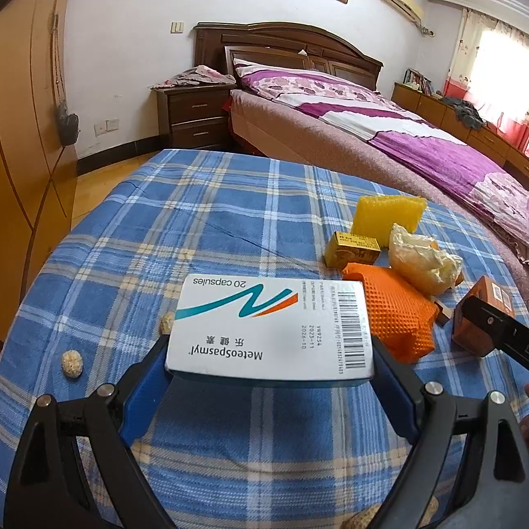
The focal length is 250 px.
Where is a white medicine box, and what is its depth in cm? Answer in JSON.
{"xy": [271, 322], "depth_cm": 10.5}
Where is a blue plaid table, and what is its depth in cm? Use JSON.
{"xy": [194, 228], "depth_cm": 22.0}
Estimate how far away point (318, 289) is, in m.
0.116
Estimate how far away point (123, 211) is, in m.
0.221
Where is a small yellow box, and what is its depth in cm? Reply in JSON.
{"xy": [357, 248], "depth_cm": 19.2}
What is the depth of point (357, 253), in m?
0.195
